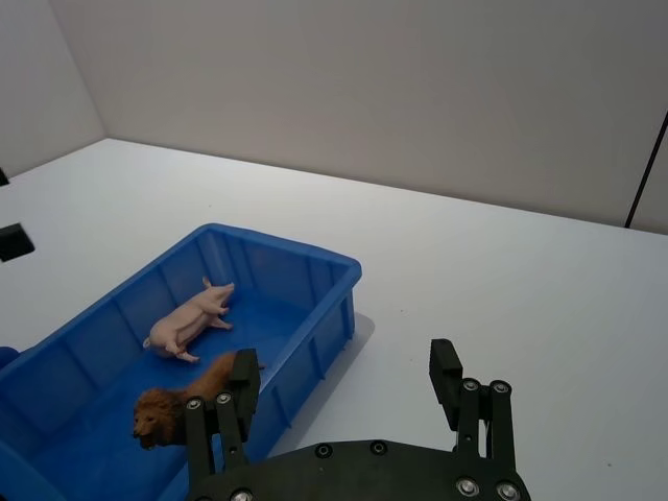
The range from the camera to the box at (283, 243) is 14.5 in.
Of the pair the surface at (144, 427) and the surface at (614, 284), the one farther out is the surface at (614, 284).
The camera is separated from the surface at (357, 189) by 22.7 in.
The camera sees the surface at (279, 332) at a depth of 14.7 in.
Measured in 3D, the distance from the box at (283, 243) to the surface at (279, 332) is 3.2 in.
